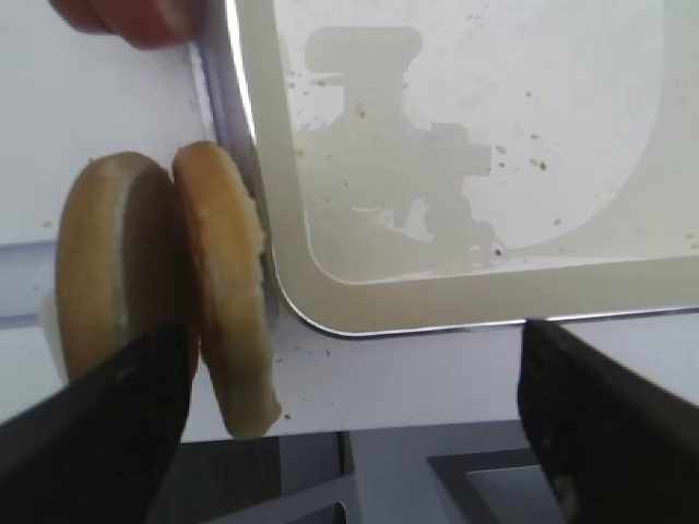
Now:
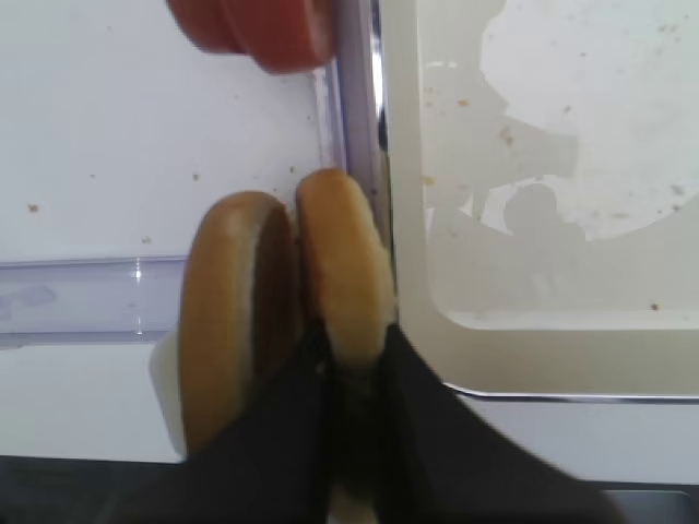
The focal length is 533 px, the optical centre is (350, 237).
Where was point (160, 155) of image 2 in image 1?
[55, 141]
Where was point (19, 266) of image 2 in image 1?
out of view
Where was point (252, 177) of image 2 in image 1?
hidden
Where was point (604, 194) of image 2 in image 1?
[445, 158]
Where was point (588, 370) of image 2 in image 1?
[445, 310]
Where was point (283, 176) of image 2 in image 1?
[171, 155]
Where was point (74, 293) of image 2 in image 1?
out of view
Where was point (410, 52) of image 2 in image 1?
[271, 41]
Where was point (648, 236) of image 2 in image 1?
[485, 192]
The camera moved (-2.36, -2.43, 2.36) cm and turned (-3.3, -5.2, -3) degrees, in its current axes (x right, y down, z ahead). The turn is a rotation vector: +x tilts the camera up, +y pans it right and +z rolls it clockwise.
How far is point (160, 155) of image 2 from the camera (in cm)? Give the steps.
In image 1: (55, 141)
Lens distortion: small
Without the rotation = (55, 141) rotated by (3.3, 5.2, 3) degrees = (118, 100)
Shift in y = 100 − 155 = -55 px
Pixels from centre = 100 − 237 = -137 px
Depth = (focal length × move down − pixels from centre × move ahead) ÷ shift = (533 × (-2.43) − (-137) × 2.36) ÷ (-55) = (-1295.19 − (-323.32)) ÷ (-55) = -971.87 ÷ (-55) = 17.7 cm
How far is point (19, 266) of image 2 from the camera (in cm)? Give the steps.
In image 1: out of view, so can't triangulate
Depth by eye ≈ 20.6 cm
